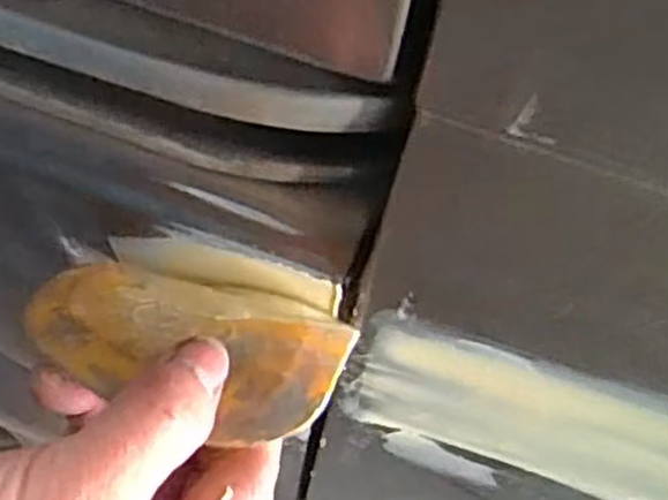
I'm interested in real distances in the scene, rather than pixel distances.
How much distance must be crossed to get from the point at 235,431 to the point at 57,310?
0.242 ft

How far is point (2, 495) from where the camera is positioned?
7.57 inches

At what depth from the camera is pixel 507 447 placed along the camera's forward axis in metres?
0.328

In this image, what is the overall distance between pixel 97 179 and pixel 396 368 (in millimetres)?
120

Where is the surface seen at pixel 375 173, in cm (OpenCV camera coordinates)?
(1.2, -2.2, 24.5)

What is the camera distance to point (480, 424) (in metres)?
0.318

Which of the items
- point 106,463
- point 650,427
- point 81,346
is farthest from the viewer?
point 650,427

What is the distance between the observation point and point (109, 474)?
19.9cm

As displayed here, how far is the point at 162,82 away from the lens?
22.1 centimetres

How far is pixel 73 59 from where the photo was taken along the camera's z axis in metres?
0.225

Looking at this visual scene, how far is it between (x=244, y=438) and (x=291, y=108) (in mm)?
89

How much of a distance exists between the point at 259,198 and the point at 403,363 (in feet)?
0.267

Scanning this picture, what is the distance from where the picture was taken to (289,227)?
0.257 m

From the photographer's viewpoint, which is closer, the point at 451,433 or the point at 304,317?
the point at 304,317

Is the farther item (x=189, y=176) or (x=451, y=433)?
(x=451, y=433)

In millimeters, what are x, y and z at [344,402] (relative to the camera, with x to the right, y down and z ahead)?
(4, 61, 338)

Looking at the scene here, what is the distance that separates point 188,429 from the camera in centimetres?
21.7

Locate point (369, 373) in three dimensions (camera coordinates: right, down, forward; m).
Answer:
(0.013, 0.045, 0.307)

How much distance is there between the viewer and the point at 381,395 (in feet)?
1.058

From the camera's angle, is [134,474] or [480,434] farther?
[480,434]

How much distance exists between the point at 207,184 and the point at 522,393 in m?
0.126

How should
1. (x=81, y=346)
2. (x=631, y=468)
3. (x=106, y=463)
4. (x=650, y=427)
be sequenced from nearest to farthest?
1. (x=106, y=463)
2. (x=81, y=346)
3. (x=650, y=427)
4. (x=631, y=468)

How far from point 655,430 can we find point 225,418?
0.144m
